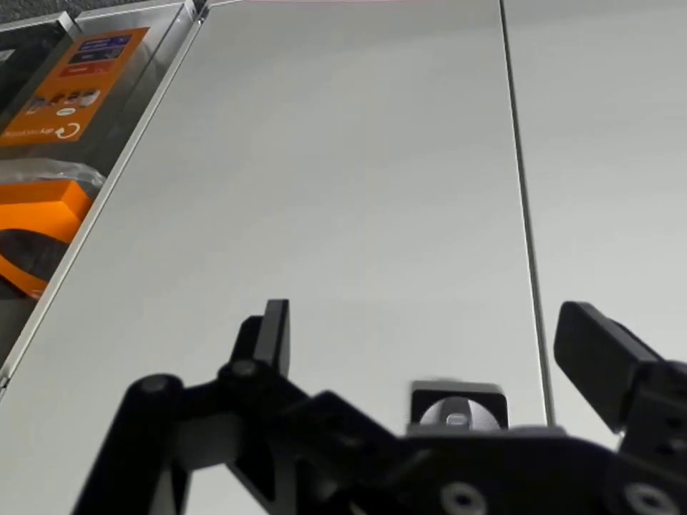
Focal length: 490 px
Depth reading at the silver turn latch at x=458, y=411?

45.0 centimetres

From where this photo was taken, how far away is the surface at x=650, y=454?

8.5 centimetres

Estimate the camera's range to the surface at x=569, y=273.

51.9 centimetres

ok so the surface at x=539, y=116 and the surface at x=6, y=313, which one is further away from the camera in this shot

The surface at x=6, y=313

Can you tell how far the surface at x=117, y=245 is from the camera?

69.2 centimetres

